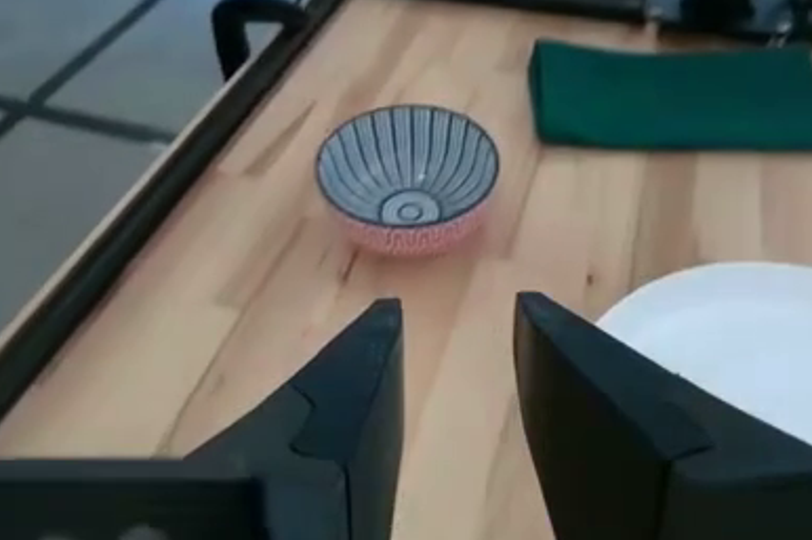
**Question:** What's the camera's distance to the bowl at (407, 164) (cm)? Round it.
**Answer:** Approximately 49 cm.

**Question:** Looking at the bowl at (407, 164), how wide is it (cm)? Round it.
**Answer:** Approximately 11 cm.

